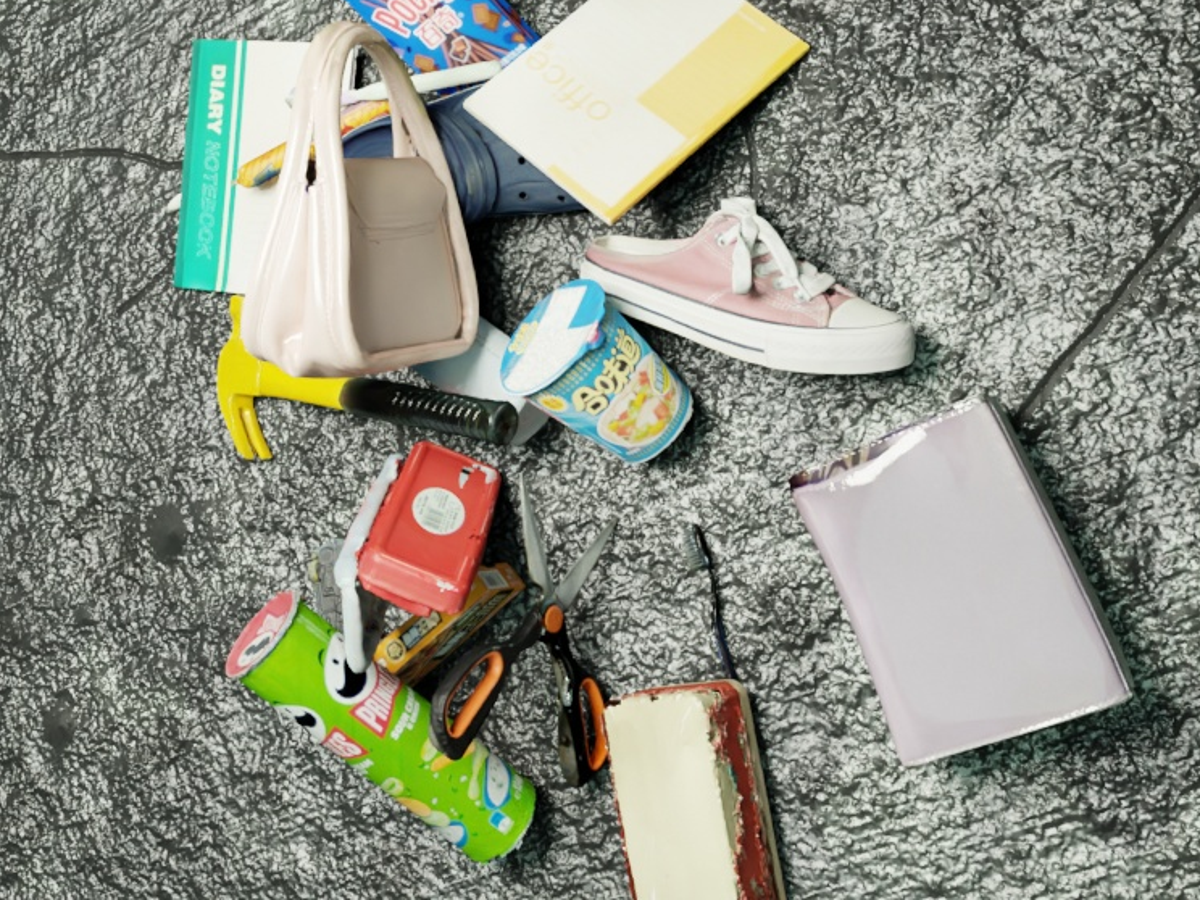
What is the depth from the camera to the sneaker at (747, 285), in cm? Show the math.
Edge pixels: (595, 239), (911, 363)
Physical span across the view ~ 23.1 cm
Span in pixels = sqrt((911 - 595)**2 + (363 - 239)**2) = 339 px
Focal length ~ 1480 px
Distance from the camera = focal length * physical span / span in pixels = 1480 * 23.1 / 339 = 100.8 cm
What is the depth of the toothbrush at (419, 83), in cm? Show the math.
Edge pixels: (342, 99), (501, 69)
Physical span across the view ~ 12.4 cm
Span in pixels = sqrt((501 - 342)**2 + (99 - 69)**2) = 162 px
Distance from the camera = focal length * physical span / span in pixels = 1480 * 12.4 / 162 = 113.3 cm
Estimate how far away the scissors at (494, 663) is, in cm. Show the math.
Edge pixels: (535, 512), (439, 749)
Physical span across the view ~ 17.5 cm
Span in pixels = sqrt((535 - 439)**2 + (749 - 512)**2) = 256 px
Distance from the camera = focal length * physical span / span in pixels = 1480 * 17.5 / 256 = 101.2 cm
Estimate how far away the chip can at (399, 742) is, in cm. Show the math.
Edge pixels: (247, 623), (521, 842)
Physical span across the view ~ 24.4 cm
Span in pixels = sqrt((521 - 247)**2 + (842 - 623)**2) = 351 px
Distance from the camera = focal length * physical span / span in pixels = 1480 * 24.4 / 351 = 102.9 cm
